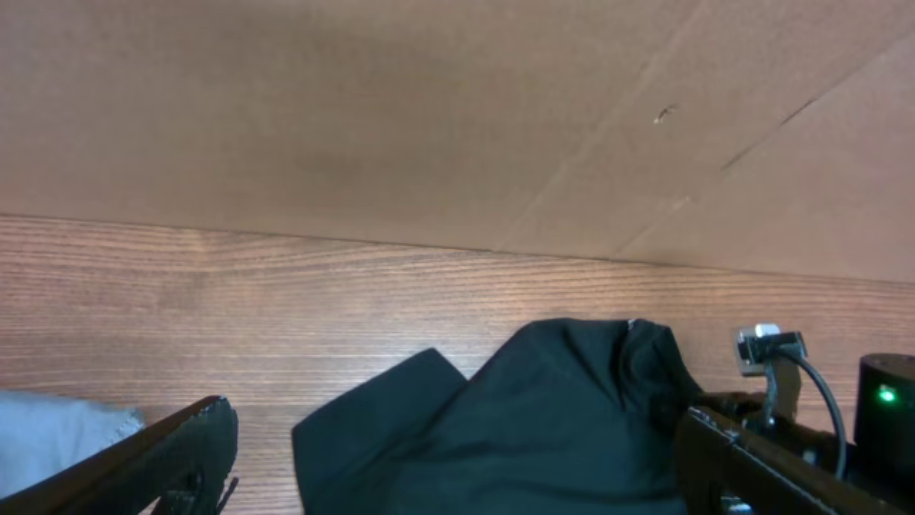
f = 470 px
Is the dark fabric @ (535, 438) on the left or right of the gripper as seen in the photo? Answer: right
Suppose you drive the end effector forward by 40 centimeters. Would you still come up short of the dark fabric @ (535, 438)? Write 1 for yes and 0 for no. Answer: 0
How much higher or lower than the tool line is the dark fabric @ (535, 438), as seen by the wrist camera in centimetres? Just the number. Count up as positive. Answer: -27.2
